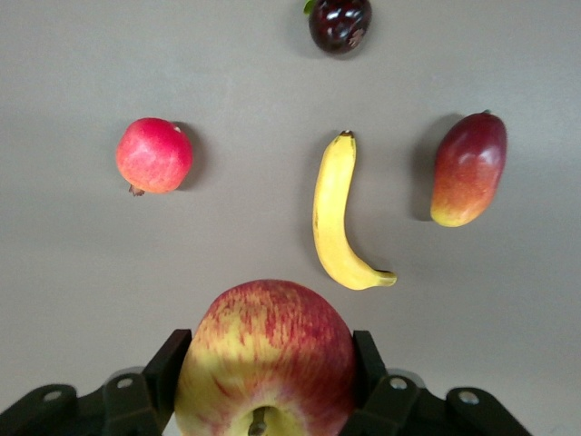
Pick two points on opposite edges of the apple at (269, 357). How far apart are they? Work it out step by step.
Actual size ≈ 6.2 cm
Endpoints: (185, 357), (355, 357)
Size in the image = 355 − 185 = 170 px
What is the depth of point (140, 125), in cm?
34.7
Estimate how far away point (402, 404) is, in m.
0.10
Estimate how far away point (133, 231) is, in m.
0.44
